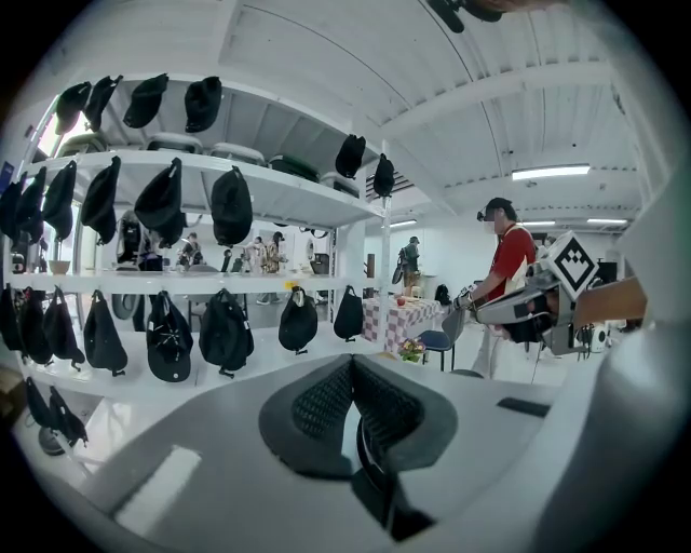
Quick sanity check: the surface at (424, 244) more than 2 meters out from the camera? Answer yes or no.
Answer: Yes.
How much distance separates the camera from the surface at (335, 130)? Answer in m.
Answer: 0.71 meters.
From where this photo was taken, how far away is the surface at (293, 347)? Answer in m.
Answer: 0.61 meters.
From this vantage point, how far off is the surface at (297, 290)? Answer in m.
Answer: 0.62 meters.
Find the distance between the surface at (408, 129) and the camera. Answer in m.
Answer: 1.42 meters.
